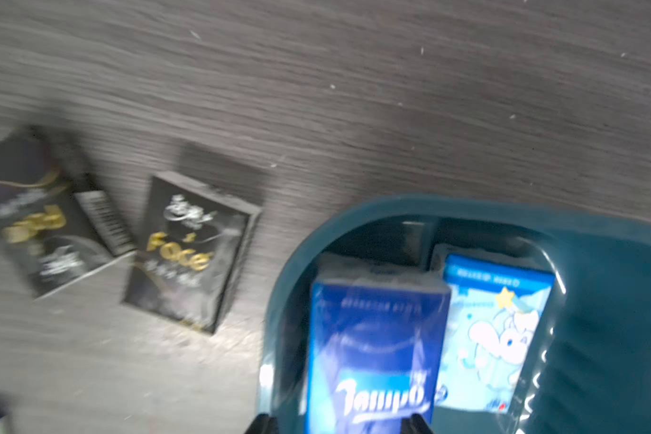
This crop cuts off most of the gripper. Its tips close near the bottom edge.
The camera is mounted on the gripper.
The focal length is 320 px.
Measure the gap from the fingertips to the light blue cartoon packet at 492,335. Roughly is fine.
Close to 9 centimeters.
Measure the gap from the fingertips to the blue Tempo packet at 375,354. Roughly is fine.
Close to 3 centimeters.
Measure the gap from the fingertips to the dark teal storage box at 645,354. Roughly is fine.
Close to 13 centimeters.
